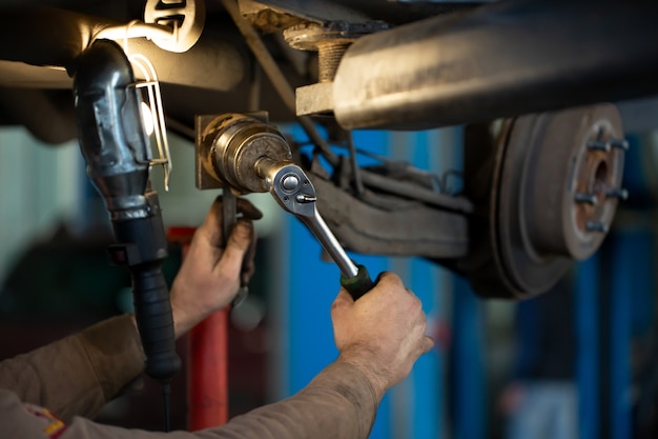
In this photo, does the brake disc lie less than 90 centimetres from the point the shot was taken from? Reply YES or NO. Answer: NO.
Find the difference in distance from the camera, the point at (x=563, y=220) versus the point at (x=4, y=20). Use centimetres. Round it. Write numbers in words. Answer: Forty-one centimetres.
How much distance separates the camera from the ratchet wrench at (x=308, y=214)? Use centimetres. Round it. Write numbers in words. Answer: One hundred thirty-five centimetres.
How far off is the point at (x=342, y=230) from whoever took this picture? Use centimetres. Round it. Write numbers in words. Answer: One hundred fifty-eight centimetres.
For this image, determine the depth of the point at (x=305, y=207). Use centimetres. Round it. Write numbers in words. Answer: One hundred thirty-four centimetres.
